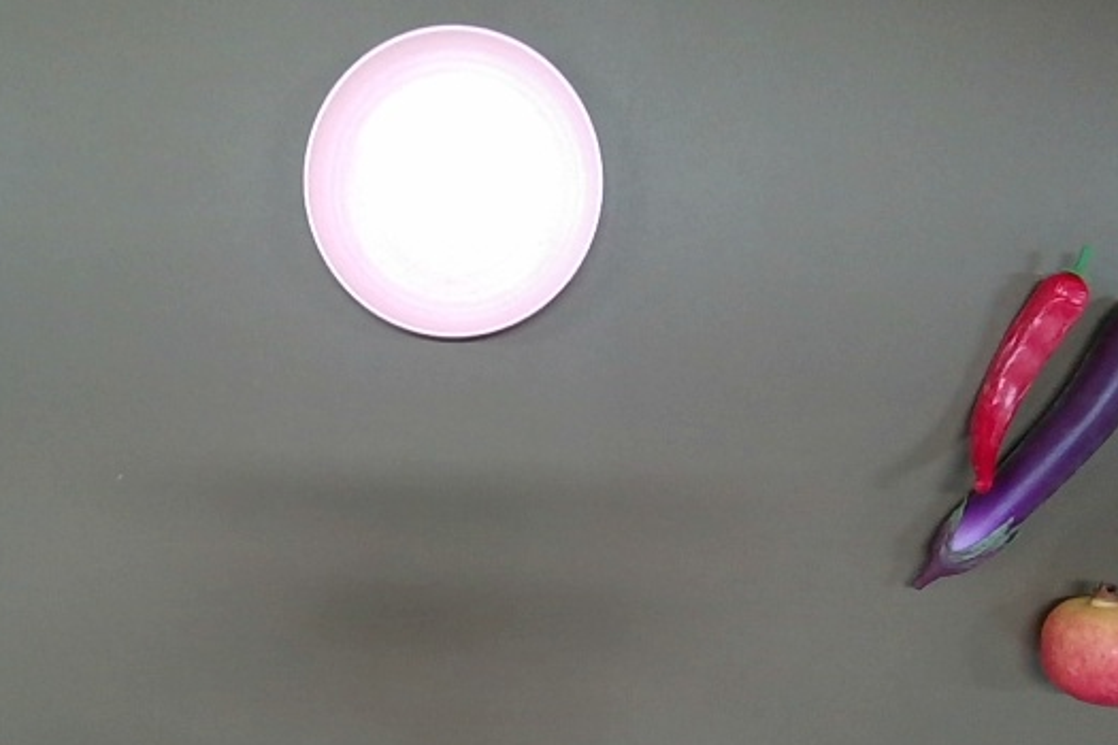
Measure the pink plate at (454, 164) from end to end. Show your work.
Physical size: about 19.8 cm
Opposite edges: (453, 26), (453, 337)
Size in the image = 337 - 26 = 311 px
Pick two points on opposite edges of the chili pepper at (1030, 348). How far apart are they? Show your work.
Physical size: about 16.4 cm
Opposite edges: (971, 461), (1082, 250)
Size in the image = sqrt((1082 - 971)^2 + (461 - 250)^2) = 238 px
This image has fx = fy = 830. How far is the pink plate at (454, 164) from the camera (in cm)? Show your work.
Depth = focal length * physical size / size in the image = 830 * 19.8 / 311 = 52.8 cm
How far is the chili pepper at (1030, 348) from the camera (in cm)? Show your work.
Depth = focal length * physical size / size in the image = 830 * 16.4 / 238 = 57.2 cm
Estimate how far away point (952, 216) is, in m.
0.563
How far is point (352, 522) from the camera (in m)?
0.613
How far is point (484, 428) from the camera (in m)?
0.597
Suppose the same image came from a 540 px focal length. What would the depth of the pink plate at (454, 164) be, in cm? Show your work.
Depth = focal length * physical size / size in the image = 540 * 19.8 / 311 = 34.4 cm
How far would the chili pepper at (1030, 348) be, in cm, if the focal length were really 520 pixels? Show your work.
Depth = focal length * physical size / size in the image = 520 * 16.4 / 238 = 35.8 cm
